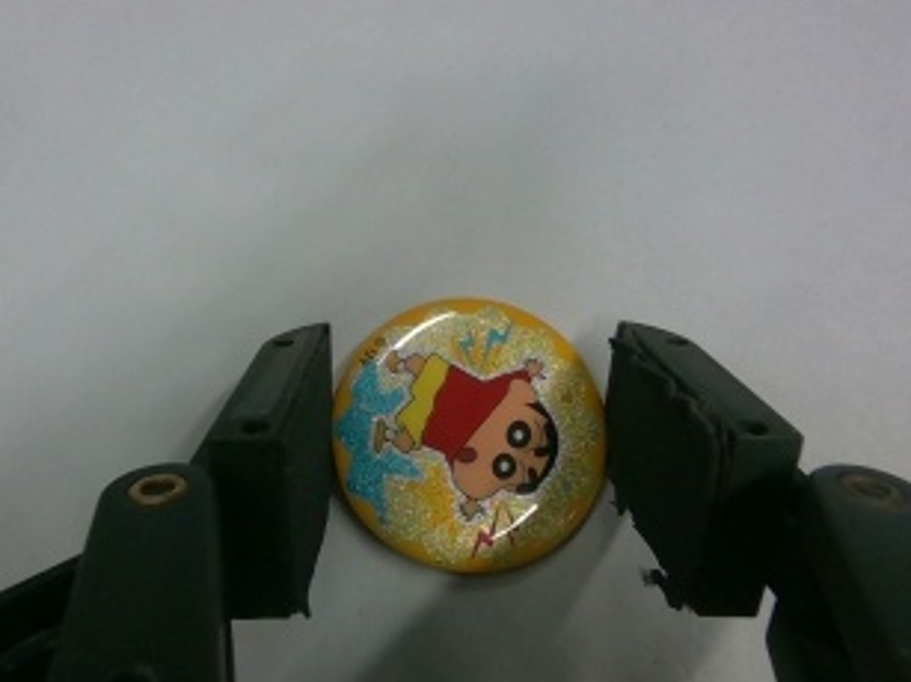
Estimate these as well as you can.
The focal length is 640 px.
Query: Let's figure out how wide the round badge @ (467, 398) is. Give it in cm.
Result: 3.8
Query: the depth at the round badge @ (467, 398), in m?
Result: 0.092
